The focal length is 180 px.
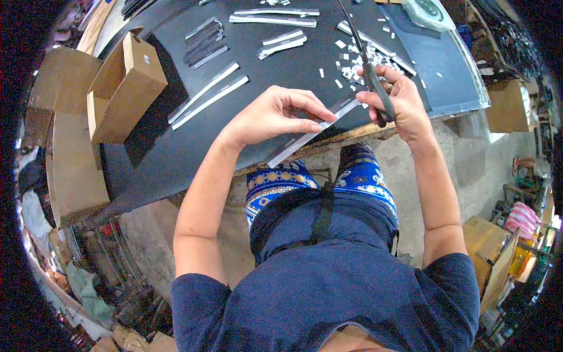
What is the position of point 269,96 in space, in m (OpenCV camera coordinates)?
(-0.028, -0.095, 0.206)

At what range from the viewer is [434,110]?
293mm

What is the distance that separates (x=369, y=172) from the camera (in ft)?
1.47

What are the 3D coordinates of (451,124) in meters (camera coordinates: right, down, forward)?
(1.297, -0.400, 0.978)

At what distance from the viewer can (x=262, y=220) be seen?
0.40 m

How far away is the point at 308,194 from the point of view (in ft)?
1.33

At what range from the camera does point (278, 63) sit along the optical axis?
310mm

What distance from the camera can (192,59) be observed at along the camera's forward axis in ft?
1.03

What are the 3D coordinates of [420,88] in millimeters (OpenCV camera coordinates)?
(284, -188, 289)

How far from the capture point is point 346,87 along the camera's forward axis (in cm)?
30.9

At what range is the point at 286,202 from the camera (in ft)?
1.32

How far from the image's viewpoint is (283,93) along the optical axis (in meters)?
0.21
